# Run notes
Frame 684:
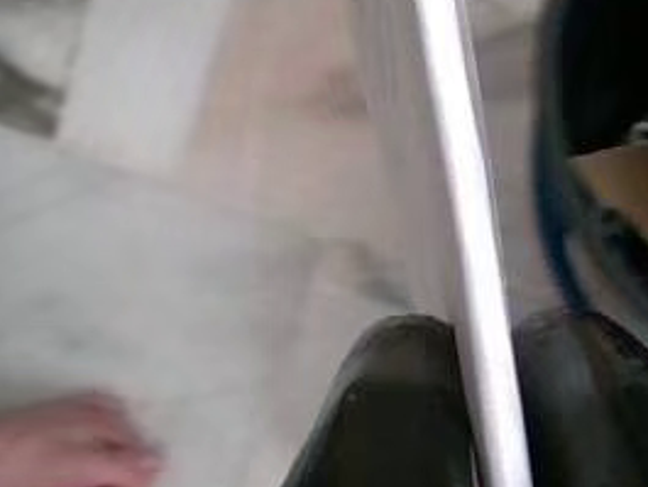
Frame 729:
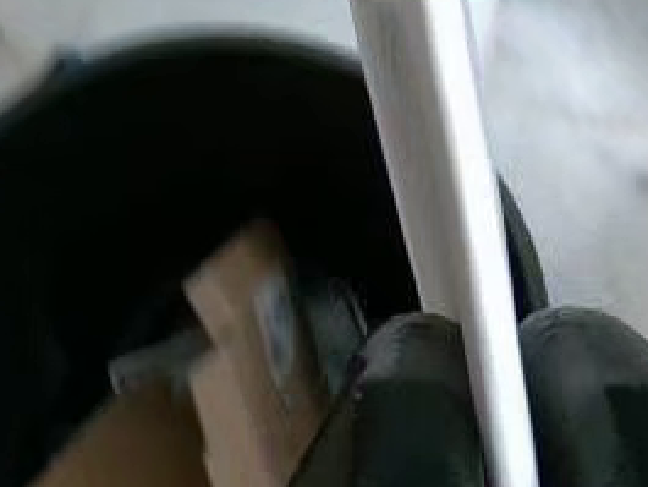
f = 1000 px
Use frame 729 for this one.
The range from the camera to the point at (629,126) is 76.4 centimetres.
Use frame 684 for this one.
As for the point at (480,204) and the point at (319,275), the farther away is the point at (319,275).
